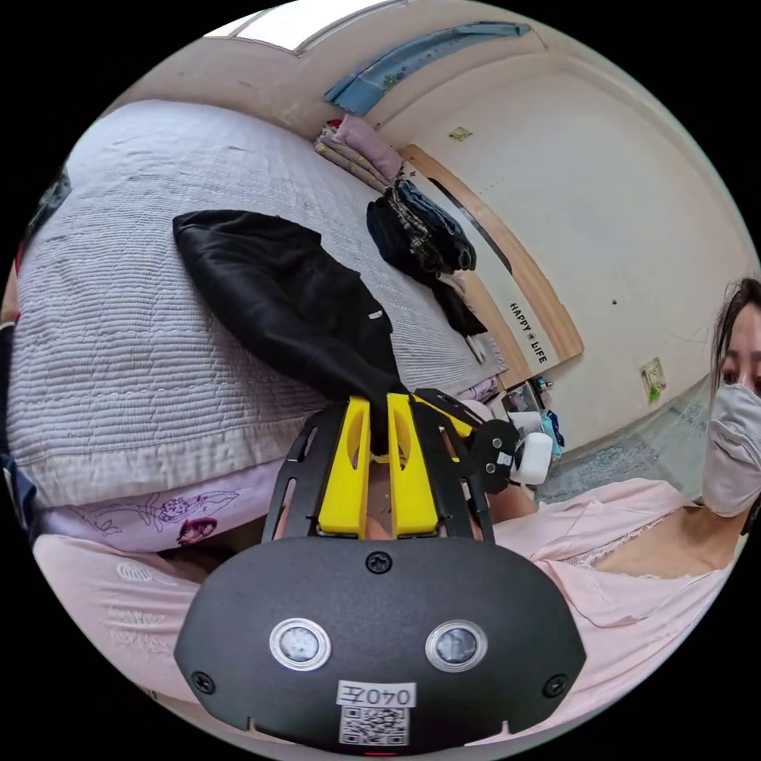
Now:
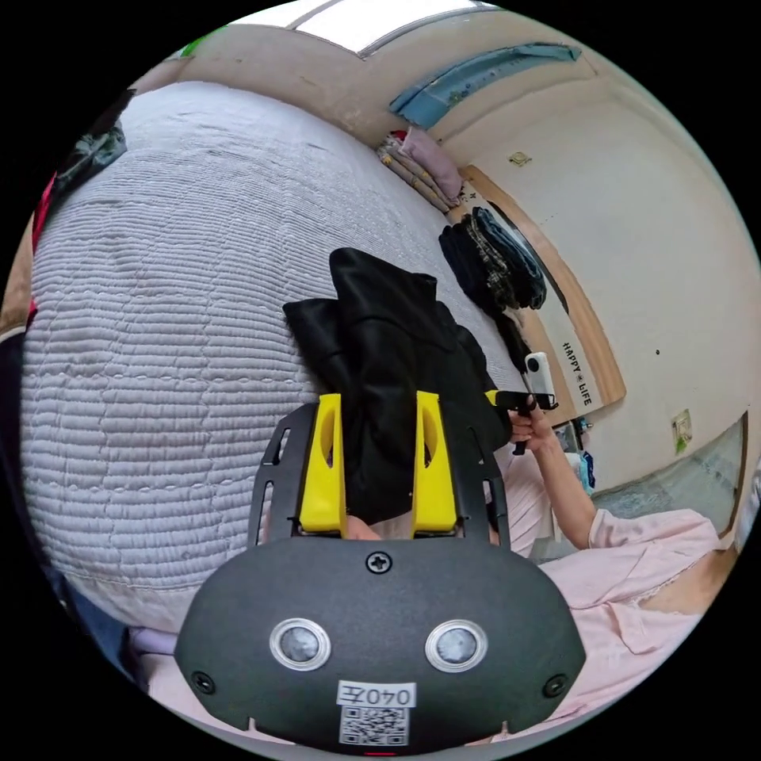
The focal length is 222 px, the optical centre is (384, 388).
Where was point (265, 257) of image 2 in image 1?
[151, 253]
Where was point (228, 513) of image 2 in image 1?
[98, 411]
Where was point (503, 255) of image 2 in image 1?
[424, 220]
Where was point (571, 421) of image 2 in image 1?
[527, 381]
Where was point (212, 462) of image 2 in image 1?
[96, 381]
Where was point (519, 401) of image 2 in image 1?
moved
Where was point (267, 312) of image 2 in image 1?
[144, 289]
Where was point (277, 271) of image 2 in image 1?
[158, 261]
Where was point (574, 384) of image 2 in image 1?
[526, 343]
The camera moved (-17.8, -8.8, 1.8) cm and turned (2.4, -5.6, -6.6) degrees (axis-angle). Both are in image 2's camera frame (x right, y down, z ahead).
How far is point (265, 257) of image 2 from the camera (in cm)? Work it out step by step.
Match in image 1: (151, 253)
Lens distortion: too large to triangulate
Estimated depth ≈ 21.1 cm
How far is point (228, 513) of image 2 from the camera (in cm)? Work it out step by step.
Match in image 1: (98, 411)
Lens distortion: too large to triangulate
Estimated depth ≈ 11.4 cm
